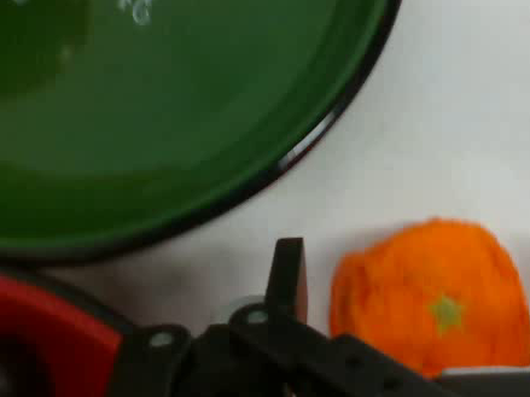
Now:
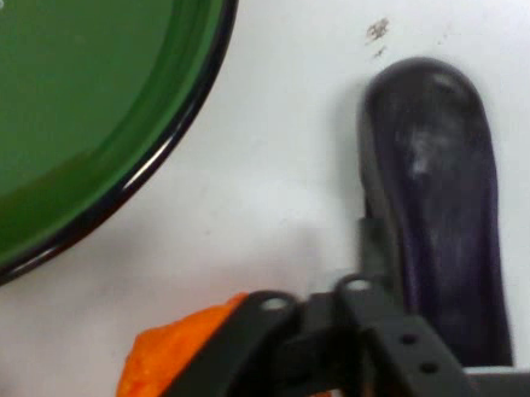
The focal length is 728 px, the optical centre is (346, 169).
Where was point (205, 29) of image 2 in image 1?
out of view
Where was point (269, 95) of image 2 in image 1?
[437, 33]
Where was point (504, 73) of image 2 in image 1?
out of view
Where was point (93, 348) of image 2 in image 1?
hidden
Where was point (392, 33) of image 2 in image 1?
out of view
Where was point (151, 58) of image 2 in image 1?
[326, 3]
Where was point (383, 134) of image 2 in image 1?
moved
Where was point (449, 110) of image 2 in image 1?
moved
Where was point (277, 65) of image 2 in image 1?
[442, 4]
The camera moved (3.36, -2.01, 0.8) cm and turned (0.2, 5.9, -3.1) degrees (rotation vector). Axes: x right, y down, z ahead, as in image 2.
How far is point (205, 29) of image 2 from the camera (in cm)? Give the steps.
In image 1: out of view, so can't triangulate
Depth by eye ≈ 22.0 cm
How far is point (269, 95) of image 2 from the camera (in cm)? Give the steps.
In image 1: (437, 33)
Lens distortion: small
Without the rotation = (437, 33) rotated by (-0.2, -5.9, 3.1) degrees = (369, 40)
Parallax in x = 369 − 269 = 100 px
Pixels from centre = 369 − 346 = 23 px
Depth = (focal length × move right − pixels from centre × move ahead) / parallax = (728 × 3.36 − 23 × 0.8) / 100 = (2446.08 − 18.4) / 100 = 2427.68 / 100 = 24.3 cm
